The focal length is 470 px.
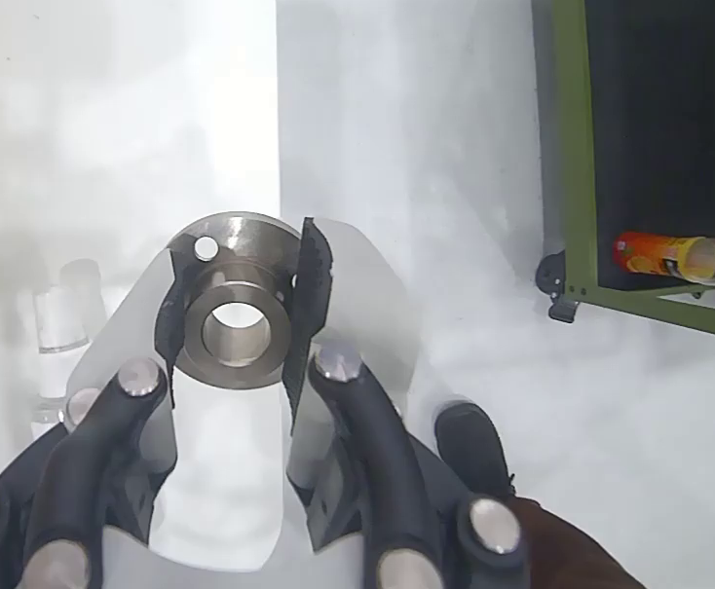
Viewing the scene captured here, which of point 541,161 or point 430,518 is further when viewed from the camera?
point 541,161

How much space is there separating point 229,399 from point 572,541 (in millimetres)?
691

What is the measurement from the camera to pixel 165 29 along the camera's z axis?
18.6 cm

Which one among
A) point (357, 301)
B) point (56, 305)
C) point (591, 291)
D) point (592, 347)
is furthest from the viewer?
point (592, 347)

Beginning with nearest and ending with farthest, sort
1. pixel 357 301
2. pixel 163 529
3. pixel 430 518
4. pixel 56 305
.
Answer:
pixel 430 518 < pixel 357 301 < pixel 56 305 < pixel 163 529

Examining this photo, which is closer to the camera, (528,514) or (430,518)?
(430,518)

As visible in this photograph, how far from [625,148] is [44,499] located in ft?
2.913

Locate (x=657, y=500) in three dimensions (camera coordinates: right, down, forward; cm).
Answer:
(60.1, 42.0, 109.5)

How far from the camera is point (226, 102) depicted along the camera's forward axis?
0.648ft

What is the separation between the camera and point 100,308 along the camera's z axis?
7.87 inches

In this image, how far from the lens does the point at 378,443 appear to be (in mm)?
80

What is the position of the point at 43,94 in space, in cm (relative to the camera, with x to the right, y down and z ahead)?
(-14.1, -9.0, 17.8)

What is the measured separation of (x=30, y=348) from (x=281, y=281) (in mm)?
154

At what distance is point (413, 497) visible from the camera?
0.074 metres

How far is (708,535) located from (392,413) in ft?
4.527

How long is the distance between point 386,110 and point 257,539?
0.723 m

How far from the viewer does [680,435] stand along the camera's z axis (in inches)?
42.65

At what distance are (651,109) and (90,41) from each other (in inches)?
33.33

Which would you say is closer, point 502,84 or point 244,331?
point 244,331

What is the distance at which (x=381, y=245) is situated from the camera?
84.6 cm

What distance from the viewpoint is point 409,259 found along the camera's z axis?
2.833ft

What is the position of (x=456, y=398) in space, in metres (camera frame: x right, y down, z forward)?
(0.171, 0.194, 0.938)

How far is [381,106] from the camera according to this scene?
802 mm
